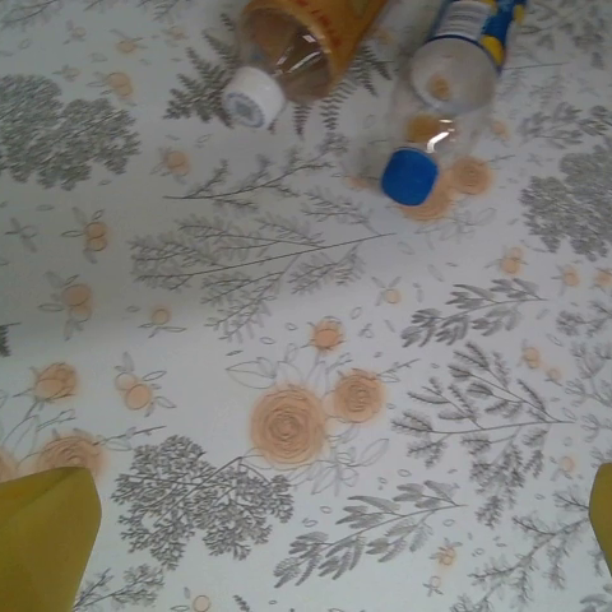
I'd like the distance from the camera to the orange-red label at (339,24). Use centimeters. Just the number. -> 27.0
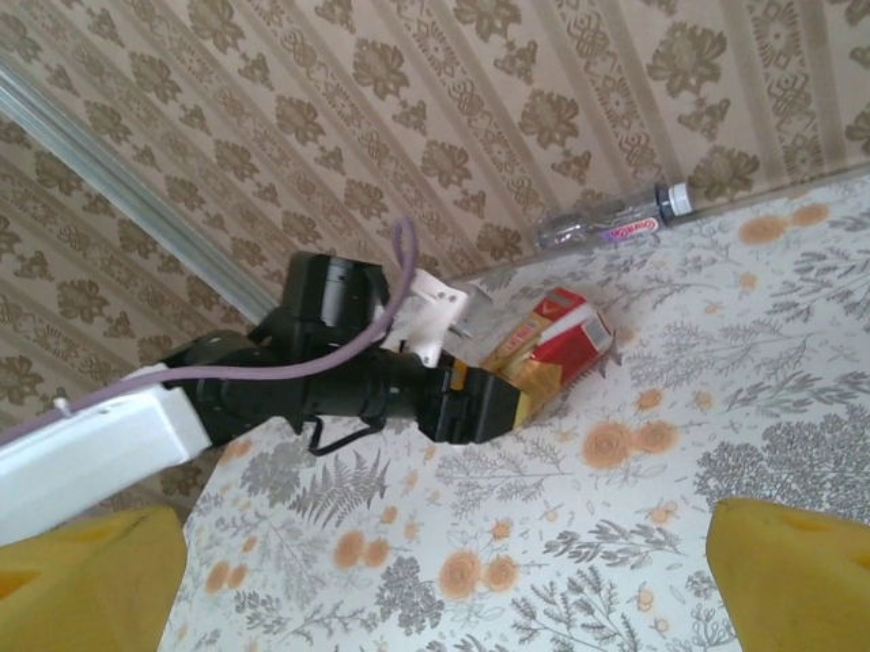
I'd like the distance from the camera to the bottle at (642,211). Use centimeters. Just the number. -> 58.3
